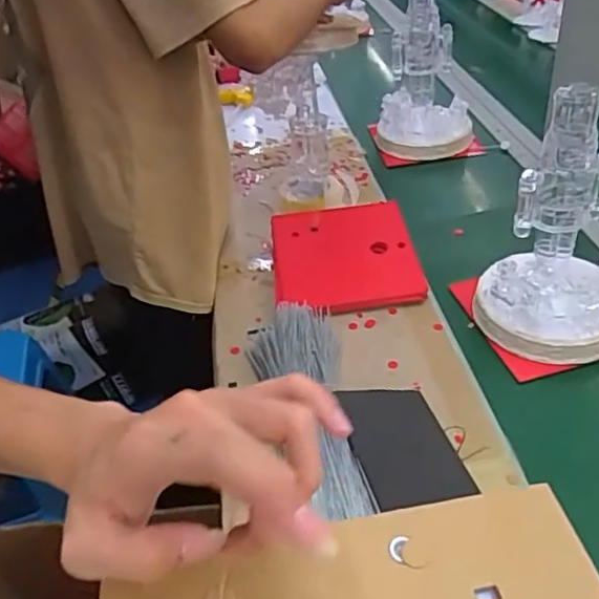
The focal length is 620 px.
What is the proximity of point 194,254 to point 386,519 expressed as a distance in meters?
0.680

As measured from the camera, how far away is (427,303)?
934mm

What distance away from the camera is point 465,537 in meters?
0.294

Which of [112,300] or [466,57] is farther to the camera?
[466,57]

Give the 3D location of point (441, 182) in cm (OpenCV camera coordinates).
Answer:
(29.0, -24.1, 125.1)

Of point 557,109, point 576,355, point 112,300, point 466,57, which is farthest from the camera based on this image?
point 466,57

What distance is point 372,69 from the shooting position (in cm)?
223.4

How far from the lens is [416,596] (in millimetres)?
274

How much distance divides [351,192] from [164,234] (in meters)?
0.445

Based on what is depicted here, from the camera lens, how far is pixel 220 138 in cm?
93.1

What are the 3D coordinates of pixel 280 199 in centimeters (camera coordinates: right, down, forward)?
(-3.4, -18.3, 113.3)

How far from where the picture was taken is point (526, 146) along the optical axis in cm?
129.3

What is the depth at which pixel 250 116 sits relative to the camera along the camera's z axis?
1.633 m

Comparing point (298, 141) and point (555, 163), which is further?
point (298, 141)

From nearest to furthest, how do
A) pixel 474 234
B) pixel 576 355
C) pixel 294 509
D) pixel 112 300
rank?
pixel 294 509
pixel 576 355
pixel 474 234
pixel 112 300

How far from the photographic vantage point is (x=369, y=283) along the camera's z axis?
0.943 metres

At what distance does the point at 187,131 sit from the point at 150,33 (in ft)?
0.487

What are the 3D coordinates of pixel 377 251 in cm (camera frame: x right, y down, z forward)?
(12.6, -7.9, 100.1)

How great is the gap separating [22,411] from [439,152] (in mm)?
1117

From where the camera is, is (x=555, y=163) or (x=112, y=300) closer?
(x=555, y=163)

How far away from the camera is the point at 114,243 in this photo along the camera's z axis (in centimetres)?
95.6

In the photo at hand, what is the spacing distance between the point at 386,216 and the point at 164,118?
399 millimetres

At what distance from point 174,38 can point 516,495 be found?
0.645 metres
